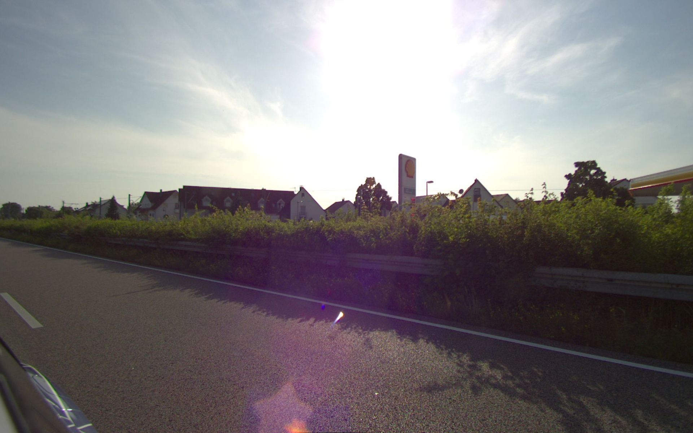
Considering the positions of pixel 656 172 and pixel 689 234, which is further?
pixel 656 172

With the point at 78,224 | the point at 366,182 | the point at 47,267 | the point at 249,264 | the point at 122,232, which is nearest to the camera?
the point at 249,264

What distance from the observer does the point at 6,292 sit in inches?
310

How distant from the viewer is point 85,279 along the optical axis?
9630 millimetres

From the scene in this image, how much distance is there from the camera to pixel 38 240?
24695 millimetres

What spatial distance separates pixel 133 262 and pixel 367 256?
10.7 m

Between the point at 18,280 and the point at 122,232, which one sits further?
the point at 122,232

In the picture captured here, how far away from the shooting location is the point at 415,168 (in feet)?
92.8

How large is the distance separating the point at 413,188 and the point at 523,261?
2303 cm

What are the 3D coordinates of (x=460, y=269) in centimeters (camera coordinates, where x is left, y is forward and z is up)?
(-195, 588, -86)

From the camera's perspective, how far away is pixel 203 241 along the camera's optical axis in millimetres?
10858

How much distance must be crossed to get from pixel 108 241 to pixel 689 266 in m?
20.6

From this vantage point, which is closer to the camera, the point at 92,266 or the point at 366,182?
the point at 92,266

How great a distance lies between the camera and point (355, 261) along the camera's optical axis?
7.36 metres

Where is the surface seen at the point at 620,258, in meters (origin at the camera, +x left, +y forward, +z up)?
(-3.60, 4.64, -0.54)

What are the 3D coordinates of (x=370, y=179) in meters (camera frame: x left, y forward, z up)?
(-4.54, 55.96, 5.40)

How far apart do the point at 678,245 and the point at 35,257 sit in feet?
69.9

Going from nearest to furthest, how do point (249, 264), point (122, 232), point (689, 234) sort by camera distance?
point (689, 234), point (249, 264), point (122, 232)

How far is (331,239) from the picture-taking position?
7.54 metres

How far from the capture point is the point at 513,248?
556 centimetres

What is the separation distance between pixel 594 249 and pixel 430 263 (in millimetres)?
2350

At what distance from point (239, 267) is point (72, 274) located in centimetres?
552

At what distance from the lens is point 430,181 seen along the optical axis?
29807 millimetres
